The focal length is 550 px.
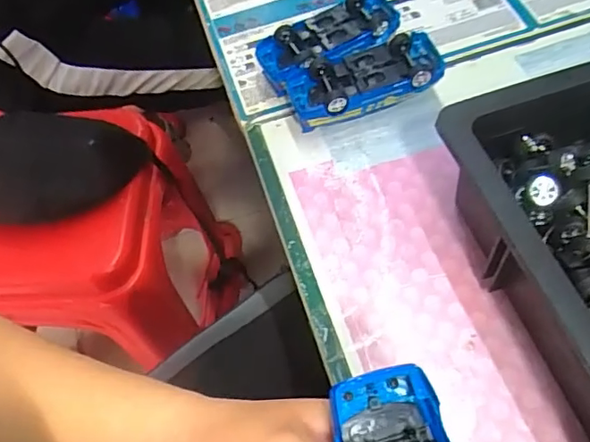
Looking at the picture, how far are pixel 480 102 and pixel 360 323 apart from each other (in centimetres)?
17.7

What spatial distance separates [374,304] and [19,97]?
2.456ft

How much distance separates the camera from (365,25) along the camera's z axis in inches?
20.09

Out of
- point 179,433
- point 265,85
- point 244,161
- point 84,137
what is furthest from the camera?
point 244,161

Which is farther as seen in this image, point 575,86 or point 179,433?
point 575,86

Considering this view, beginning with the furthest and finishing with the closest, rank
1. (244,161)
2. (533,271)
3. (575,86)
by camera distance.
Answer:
(244,161), (575,86), (533,271)

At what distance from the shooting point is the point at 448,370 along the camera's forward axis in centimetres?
37.7

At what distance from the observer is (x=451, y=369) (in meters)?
0.377

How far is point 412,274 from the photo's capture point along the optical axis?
42.0 cm

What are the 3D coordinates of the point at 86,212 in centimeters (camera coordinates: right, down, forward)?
(-26.8, -1.2, 69.6)

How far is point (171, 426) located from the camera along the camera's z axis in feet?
0.905

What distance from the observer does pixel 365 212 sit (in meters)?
0.452

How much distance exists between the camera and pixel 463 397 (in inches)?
14.45

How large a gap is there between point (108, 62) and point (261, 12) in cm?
40.2

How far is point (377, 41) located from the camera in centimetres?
51.5

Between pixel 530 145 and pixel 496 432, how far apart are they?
0.661ft

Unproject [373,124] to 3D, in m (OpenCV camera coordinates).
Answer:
(0.071, -0.088, 0.501)

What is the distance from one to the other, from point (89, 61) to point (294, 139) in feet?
1.762

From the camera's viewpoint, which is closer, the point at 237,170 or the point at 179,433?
the point at 179,433

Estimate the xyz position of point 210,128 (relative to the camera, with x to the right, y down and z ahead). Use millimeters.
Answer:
(-220, -242, 1421)

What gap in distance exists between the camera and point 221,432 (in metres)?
0.261

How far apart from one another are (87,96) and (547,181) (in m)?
0.759
